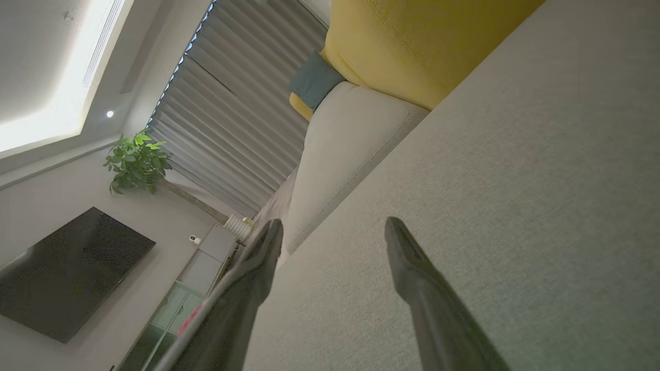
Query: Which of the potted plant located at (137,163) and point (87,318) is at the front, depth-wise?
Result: Point (87,318) is nearer.
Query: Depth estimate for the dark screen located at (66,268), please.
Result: Somewhere near 6.7 feet.
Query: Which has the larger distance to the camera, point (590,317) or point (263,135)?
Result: Point (263,135) is further.
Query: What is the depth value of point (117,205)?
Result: Maybe 9.5 feet.
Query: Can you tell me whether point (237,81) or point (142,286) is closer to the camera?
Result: That would be point (142,286).
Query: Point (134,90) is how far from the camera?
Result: 11.2 feet.
